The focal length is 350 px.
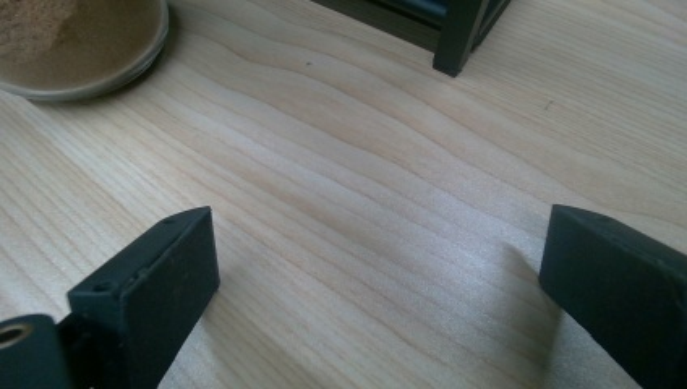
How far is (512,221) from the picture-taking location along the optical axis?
5.47 inches

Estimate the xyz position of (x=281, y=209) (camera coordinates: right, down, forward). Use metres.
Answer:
(-0.025, 0.005, 0.142)

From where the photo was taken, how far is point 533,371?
0.116 meters

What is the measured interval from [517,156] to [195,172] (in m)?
0.139

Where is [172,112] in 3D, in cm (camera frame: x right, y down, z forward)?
(-8.0, -3.9, 16.4)

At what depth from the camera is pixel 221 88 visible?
0.171 metres

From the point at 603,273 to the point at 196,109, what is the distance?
0.164 m

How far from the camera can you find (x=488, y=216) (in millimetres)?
140

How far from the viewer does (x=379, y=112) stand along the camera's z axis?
0.537ft

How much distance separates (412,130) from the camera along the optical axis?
0.522 feet

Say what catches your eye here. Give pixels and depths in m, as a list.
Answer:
- black two-level metal shelf rack (457, 33): 0.152 m

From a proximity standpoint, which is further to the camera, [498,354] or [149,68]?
[149,68]

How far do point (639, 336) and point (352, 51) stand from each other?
0.532 ft

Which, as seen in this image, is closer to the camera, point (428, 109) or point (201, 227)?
point (201, 227)

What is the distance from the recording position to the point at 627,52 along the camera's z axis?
0.180 m

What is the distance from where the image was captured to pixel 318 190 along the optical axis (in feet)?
0.478

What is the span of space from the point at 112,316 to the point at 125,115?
132mm

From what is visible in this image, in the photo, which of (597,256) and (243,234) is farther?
(243,234)
